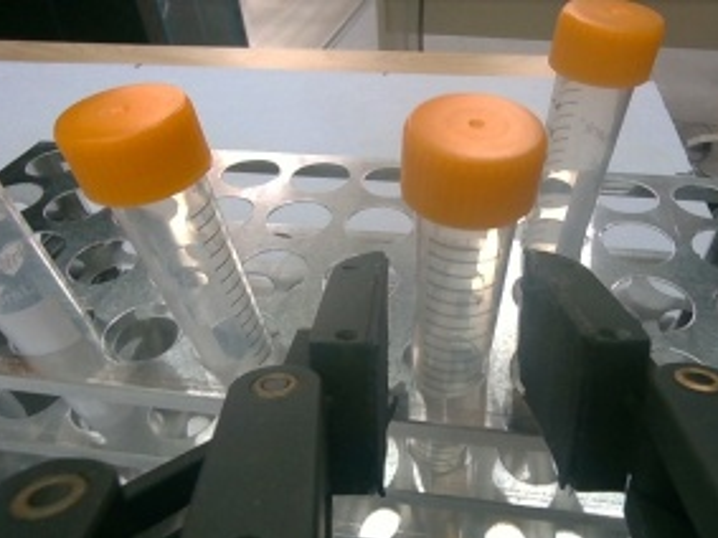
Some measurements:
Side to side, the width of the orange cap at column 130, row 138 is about 1.9 cm.
